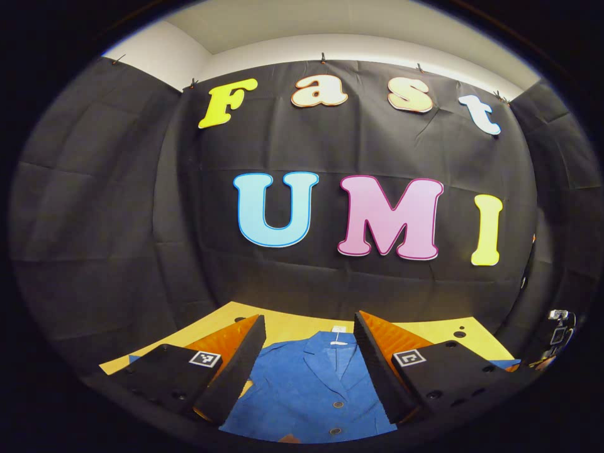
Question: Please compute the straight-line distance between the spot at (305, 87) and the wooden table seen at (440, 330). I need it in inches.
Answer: Around 44.5 inches.

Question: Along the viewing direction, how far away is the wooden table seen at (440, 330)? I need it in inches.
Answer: Around 19.6 inches.

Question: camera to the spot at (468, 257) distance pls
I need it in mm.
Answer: Around 468 millimeters.

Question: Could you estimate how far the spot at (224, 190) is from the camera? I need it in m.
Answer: Around 0.748 meters.

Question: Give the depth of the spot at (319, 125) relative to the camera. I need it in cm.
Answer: Around 59.8 centimeters.

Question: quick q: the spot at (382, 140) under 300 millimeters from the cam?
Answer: No.

